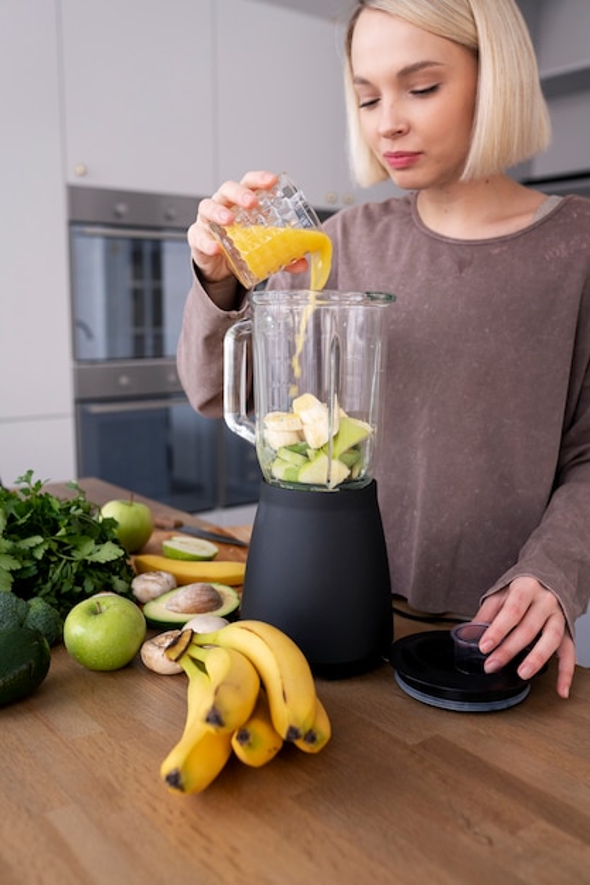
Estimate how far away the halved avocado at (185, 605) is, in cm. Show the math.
Edges: (144, 614), (238, 594)
Physical size ≈ 10.7 cm
Size in the image = √((238 - 144)² + (614 - 594)²) = 96 px
Focal length ≈ 840 px
Depth = focal length · physical size / size in the image = 840 · 10.7 / 96 = 93.6 cm
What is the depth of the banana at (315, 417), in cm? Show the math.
Edges: (313, 395), (313, 449)
Physical size ≈ 5.3 cm
Size in the image = 449 - 395 = 54 px
Depth = focal length · physical size / size in the image = 840 · 5.3 / 54 = 82.4 cm
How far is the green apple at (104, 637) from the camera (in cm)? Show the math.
Edges: (63, 630), (146, 630)
Physical size ≈ 8.2 cm
Size in the image = 146 - 63 = 83 px
Depth = focal length · physical size / size in the image = 840 · 8.2 / 83 = 83.0 cm
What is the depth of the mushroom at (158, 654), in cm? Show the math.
Edges: (169, 630), (169, 676)
Physical size ≈ 4.5 cm
Size in the image = 676 - 630 = 46 px
Depth = focal length · physical size / size in the image = 840 · 4.5 / 46 = 82.2 cm
